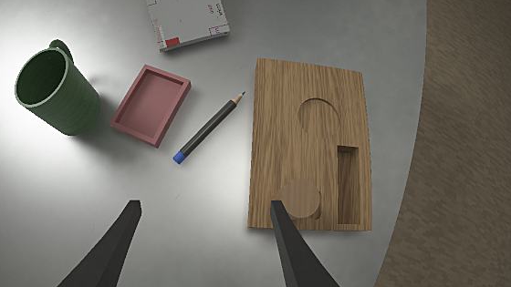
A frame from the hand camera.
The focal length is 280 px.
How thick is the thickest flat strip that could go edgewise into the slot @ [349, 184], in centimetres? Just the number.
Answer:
2.7
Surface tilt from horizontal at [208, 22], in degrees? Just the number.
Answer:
22
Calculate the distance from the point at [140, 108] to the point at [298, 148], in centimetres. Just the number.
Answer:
19.2
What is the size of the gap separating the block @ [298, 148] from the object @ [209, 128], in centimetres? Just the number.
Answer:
1.1
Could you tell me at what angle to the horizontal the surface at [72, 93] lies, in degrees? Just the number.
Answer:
90
